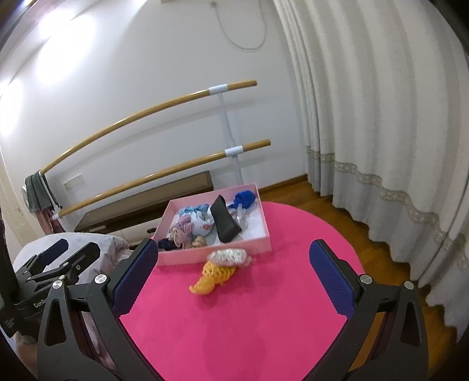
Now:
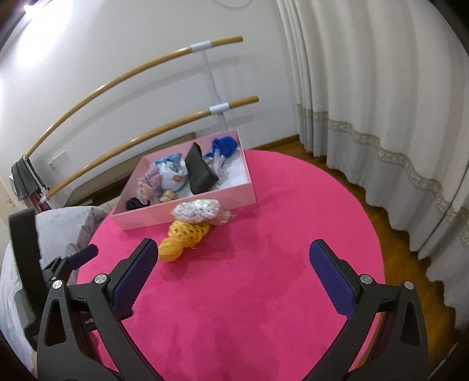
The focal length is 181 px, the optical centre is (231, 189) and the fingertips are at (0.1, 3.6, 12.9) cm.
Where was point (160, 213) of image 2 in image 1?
[194, 256]
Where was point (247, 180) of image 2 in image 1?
[265, 232]
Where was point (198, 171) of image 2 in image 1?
[224, 222]
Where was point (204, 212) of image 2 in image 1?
[234, 259]
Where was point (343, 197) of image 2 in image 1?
[341, 244]
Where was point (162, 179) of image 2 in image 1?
[193, 227]
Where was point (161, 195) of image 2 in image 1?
[193, 240]
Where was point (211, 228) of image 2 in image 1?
[236, 269]
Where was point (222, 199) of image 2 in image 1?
[246, 248]
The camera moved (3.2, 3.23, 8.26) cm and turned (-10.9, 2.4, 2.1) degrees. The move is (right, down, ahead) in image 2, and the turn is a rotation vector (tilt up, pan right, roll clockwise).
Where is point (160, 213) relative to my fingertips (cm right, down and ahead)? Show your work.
Match in image 1: (194, 256)
Lens distortion: small
Corrected for the turn = (194, 256) rotated by (10.9, -2.4, -2.1) degrees = (190, 221)
Shift in x = 190 − 160 = 30 px
Pixels from centre = 190 − 231 = -41 px
Depth = (focal length × move right − pixels from centre × move ahead) / shift = (181 × 3.2 − (-41) × 8.26) / 30 = (579.2 − (-338.66)) / 30 = 917.86 / 30 = 30.6 cm
Right of the camera ≈ -12.8 cm
Down from the camera ≈ 4.3 cm
From the fingertips = (right, down, depth) − fingertips = (-12.8, 4.3, 30.6) − (0.1, 3.6, 12.9) = (-12.9, 0.7, 17.7) cm
Between the fingers? no
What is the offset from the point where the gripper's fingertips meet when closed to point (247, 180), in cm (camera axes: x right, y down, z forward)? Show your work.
Match in image 1: (265, 232)
Lens distortion: small
Corrected for the turn = (265, 232) rotated by (10.9, -2.4, -2.1) degrees = (257, 196)
Shift in y = 196 − 180 = 16 px
Pixels from centre = 196 − 189 = 7 px
Depth = (focal length × move down − pixels from centre × move ahead) / shift = (181 × 3.23 − 7 × 8.26) / 16 = (584.63 − 57.82) / 16 = 526.81 / 16 = 32.9 cm
Right of the camera ≈ 3.0 cm
Down from the camera ≈ -1.5 cm
From the fingertips = (right, down, depth) − fingertips = (3.0, -1.5, 32.9) − (0.1, 3.6, 12.9) = (2.9, -5.1, 20.0) cm
Between the fingers? no
